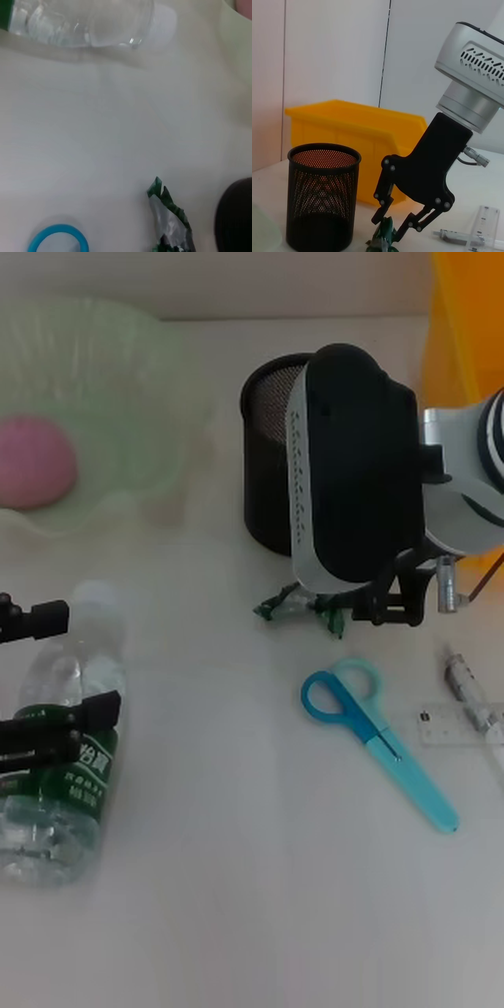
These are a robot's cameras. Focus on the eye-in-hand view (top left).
The estimated depth of the point at [140, 178] from the camera is 20.7 cm.
Seen from the camera, the wrapper at [170, 221] lies at a depth of 18.6 cm.
Seen from the camera, the scissor handle at [59, 239] lies at a depth of 17.7 cm.
Weighing the point at [3, 19] against the point at [140, 27] for camera distance, the nearer is the point at [3, 19].
The point at [196, 244] sits 21.0 cm from the camera.
The z-distance from the camera to the point at [129, 192] is 20.1 cm.
In camera coordinates, the point at [24, 185] has a depth of 17.7 cm.
